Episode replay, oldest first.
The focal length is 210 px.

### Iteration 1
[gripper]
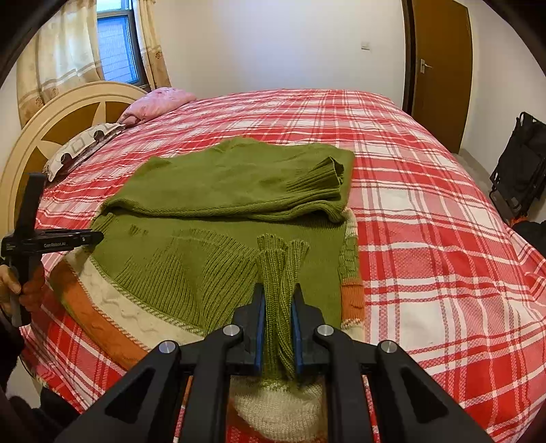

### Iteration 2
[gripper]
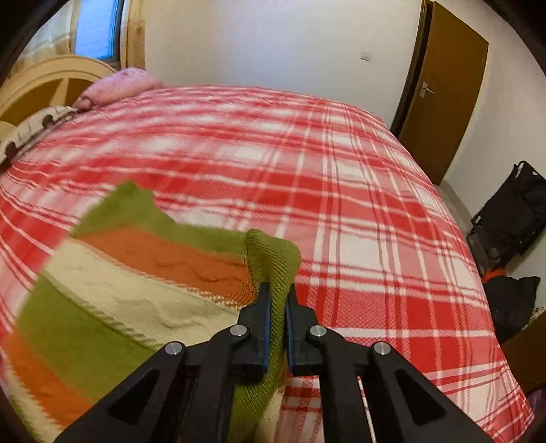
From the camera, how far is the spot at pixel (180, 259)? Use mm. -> 124
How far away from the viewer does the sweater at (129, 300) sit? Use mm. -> 94
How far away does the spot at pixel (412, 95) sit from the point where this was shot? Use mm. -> 1306
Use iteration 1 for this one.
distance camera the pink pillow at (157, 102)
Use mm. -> 1095
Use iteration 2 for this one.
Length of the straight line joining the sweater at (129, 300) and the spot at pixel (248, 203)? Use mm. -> 157
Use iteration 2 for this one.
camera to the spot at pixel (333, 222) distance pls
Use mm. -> 218
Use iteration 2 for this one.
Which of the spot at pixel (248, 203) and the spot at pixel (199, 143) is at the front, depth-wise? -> spot at pixel (248, 203)
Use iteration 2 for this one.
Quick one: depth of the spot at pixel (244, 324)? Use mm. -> 81
